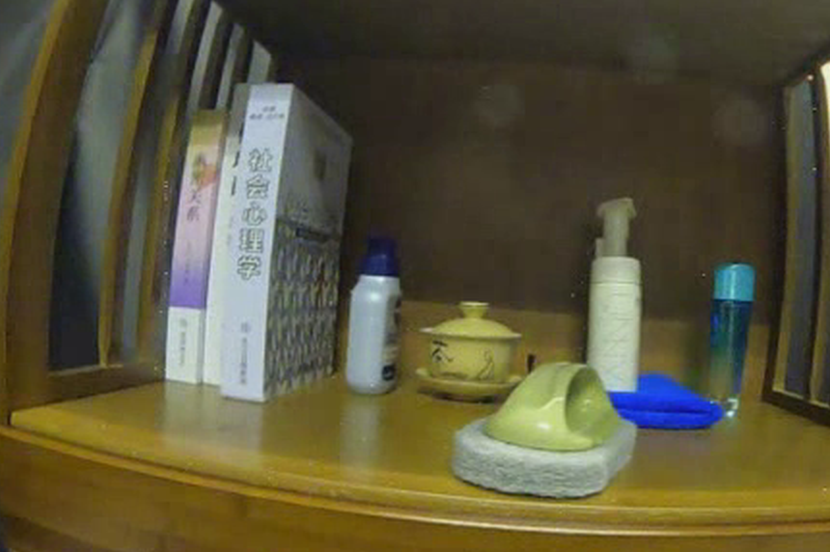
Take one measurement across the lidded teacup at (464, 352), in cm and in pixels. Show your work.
Real span ≈ 8.1 cm
Edge pixels: (419, 352), (524, 352)
Span in the image = 524 - 419 = 105 px
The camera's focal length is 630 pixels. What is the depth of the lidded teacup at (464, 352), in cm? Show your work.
Depth = focal length × real span / span in the image = 630 × 8.1 / 105 = 48.6 cm
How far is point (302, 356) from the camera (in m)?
0.483
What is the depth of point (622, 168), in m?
0.588
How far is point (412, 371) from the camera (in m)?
0.567
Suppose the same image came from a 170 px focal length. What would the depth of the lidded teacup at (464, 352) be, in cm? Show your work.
Depth = focal length × real span / span in the image = 170 × 8.1 / 105 = 13.1 cm
